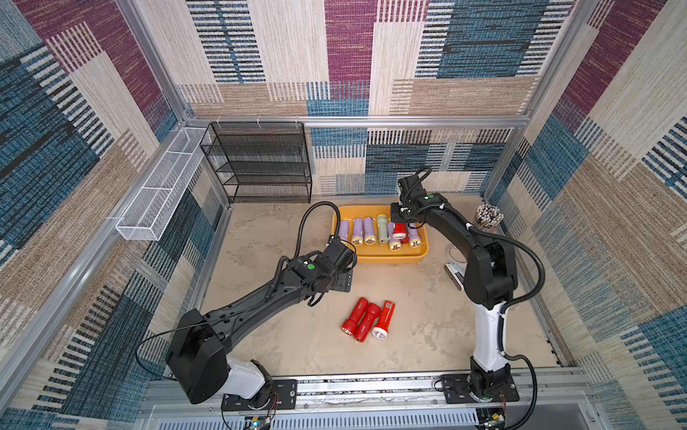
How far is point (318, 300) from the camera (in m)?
0.700
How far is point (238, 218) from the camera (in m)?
1.178
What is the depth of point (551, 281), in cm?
88.2
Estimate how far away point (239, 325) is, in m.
0.448
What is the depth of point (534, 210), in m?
0.956
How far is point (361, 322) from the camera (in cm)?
85.2
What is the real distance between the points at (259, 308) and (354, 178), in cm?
81.7
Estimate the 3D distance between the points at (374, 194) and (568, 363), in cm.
89.7
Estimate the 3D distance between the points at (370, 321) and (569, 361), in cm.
61.6
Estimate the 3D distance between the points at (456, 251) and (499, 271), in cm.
46.9
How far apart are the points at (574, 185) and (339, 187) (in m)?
0.824
